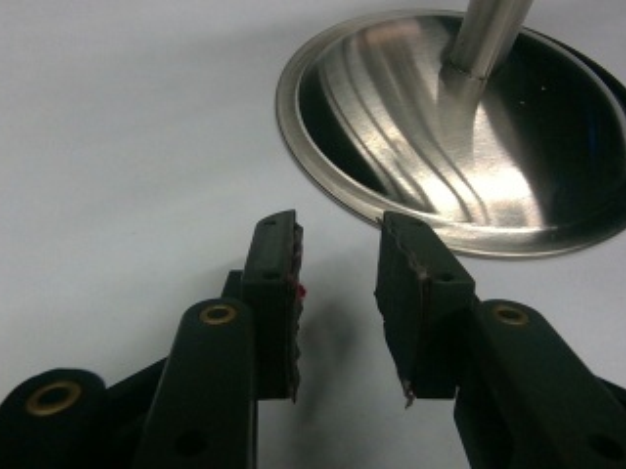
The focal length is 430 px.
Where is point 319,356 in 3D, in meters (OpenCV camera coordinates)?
(0.002, 0.032, 0.112)

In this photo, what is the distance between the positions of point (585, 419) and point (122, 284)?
11.4 cm

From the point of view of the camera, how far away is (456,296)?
0.069 metres

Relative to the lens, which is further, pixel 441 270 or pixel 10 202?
pixel 10 202

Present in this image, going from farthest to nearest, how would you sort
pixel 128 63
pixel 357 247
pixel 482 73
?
pixel 128 63, pixel 482 73, pixel 357 247

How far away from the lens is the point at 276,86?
177 mm

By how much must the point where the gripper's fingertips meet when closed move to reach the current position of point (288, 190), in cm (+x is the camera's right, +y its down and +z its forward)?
(-1.5, -1.7, 3.3)

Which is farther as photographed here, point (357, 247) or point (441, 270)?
point (357, 247)

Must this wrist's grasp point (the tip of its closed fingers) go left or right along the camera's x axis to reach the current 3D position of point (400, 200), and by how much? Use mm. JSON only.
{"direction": "right", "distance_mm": 22}

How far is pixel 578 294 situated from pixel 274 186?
0.325ft

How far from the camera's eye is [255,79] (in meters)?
0.180

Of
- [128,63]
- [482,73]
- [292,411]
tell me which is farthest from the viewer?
[128,63]

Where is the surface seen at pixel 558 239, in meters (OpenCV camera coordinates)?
(0.078, 0.002, 0.137)

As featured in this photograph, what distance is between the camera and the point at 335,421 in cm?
10.3

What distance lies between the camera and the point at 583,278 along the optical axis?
130 mm

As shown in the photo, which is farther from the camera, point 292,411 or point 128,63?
point 128,63

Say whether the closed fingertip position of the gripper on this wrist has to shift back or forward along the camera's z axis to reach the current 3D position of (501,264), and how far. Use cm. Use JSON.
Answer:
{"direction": "forward", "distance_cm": 2.0}

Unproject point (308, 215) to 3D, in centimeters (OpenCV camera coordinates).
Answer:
(-0.2, -0.6, 13.9)

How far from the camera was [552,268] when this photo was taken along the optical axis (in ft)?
0.433

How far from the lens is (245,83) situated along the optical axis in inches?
7.02

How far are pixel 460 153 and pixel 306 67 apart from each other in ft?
0.239

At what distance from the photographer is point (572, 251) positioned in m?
0.135

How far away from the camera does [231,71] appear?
183mm

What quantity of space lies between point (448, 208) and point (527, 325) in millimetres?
81

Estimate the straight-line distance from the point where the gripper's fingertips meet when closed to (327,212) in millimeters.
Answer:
30

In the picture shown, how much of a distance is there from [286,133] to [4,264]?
10.1cm

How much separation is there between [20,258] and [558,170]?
17.9cm
